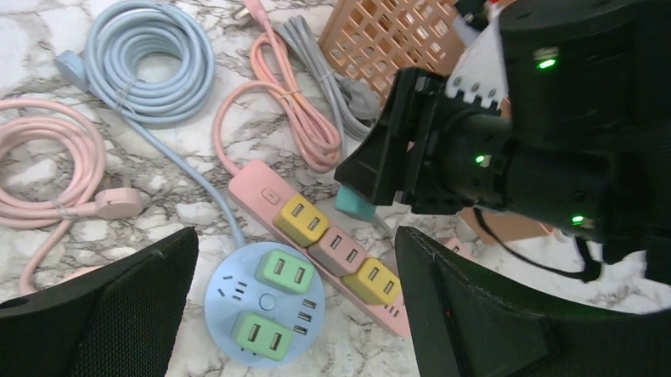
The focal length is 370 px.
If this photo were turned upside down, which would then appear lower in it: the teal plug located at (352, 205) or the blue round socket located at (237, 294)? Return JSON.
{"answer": "the teal plug"}
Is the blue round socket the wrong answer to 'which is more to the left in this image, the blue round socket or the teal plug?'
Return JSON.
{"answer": "no"}
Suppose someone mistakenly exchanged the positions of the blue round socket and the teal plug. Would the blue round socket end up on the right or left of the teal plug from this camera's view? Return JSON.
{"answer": "right"}
